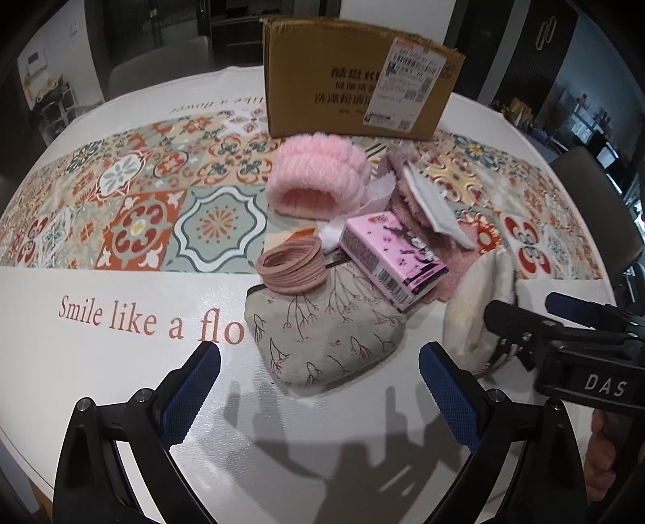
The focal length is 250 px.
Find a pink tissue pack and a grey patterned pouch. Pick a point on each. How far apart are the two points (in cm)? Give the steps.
Pink tissue pack: at (395, 259), depth ≈ 15.3 cm
Grey patterned pouch: at (317, 337), depth ≈ 14.5 cm
Gap in the image plane ≈ 6.9 cm
Depth gap = 15.3 - 14.5 = 0.8 cm
Total distance = √(gap in the image plane² + depth gap²) = √(6.9² + 0.8²) = 6.9 cm
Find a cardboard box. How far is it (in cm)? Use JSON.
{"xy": [343, 77], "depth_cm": 20.3}
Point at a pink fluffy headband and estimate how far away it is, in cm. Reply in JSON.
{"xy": [319, 177], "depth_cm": 16.3}
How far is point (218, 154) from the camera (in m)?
0.251
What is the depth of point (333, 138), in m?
0.171
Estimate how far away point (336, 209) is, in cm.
18.7
